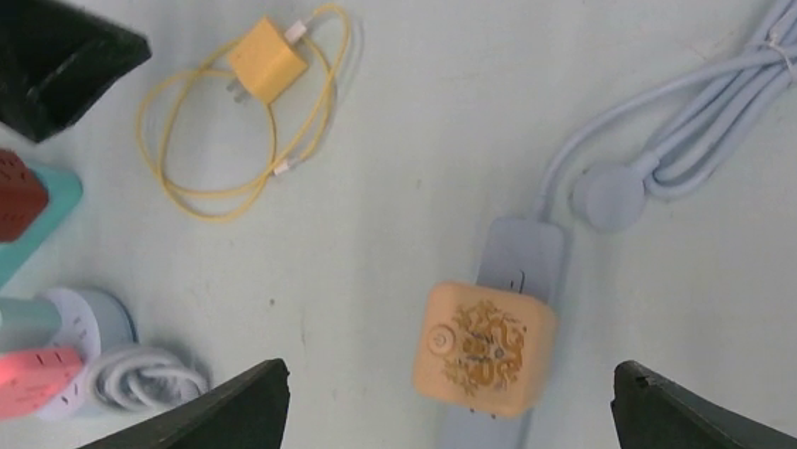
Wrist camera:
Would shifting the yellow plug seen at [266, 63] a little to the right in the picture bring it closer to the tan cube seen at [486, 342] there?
yes
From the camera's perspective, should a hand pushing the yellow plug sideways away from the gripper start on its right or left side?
right
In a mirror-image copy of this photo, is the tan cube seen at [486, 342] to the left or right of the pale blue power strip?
left
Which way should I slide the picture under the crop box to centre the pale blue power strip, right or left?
right
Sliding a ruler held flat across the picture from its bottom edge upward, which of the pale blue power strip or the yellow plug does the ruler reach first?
the pale blue power strip
